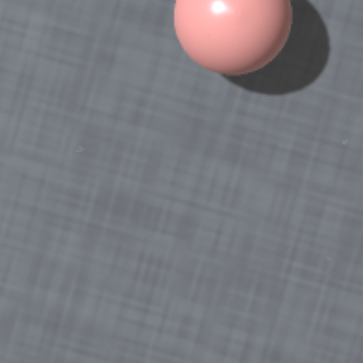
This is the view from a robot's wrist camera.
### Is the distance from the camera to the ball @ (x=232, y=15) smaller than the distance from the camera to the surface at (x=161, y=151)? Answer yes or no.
Yes.

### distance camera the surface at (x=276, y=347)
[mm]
334 mm.

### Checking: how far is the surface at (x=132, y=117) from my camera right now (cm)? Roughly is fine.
32 cm.

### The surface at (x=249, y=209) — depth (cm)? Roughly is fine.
33 cm.

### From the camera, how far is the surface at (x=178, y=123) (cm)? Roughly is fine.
32 cm.

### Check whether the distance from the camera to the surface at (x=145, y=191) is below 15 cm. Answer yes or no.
No.

